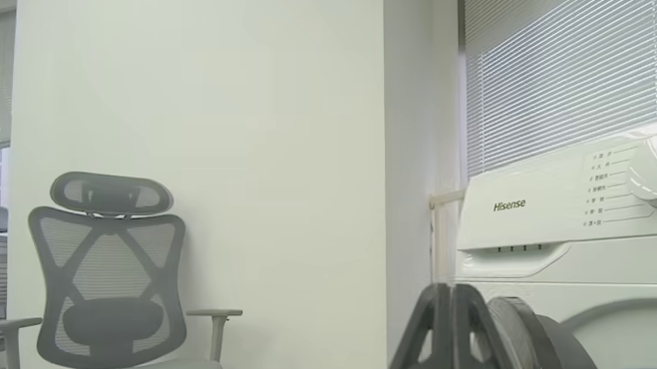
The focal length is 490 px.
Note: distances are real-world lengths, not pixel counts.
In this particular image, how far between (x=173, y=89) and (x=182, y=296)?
84.9 centimetres

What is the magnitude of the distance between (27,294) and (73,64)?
110.2 centimetres

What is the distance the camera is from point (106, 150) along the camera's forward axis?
2368mm

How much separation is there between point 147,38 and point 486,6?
1.433 meters

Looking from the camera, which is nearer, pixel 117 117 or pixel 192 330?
pixel 192 330

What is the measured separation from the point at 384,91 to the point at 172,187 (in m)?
0.965

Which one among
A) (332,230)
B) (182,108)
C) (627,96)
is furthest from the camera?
(182,108)

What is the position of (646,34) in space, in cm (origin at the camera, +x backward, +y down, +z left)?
(-122.1, -41.9, -86.4)

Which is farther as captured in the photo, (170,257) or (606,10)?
(170,257)

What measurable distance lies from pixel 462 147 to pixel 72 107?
5.759 feet

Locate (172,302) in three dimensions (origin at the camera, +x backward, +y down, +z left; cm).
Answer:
(-200.9, 45.4, 57.4)

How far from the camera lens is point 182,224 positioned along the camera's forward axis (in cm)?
208.6

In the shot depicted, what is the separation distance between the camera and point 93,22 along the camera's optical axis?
8.178 ft

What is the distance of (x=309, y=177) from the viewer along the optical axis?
6.180 ft

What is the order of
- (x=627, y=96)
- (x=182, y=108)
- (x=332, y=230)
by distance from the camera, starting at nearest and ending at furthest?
(x=627, y=96)
(x=332, y=230)
(x=182, y=108)

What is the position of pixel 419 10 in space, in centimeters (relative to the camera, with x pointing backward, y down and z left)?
(-201.5, -70.7, -37.3)

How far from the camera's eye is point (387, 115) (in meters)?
1.792

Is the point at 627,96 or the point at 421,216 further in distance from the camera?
the point at 421,216

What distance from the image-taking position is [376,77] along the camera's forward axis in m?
1.815

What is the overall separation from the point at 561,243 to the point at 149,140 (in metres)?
2.097

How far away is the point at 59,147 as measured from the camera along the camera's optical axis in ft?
8.247

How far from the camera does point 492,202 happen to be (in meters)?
0.502

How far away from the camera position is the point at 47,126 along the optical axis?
2.565 m
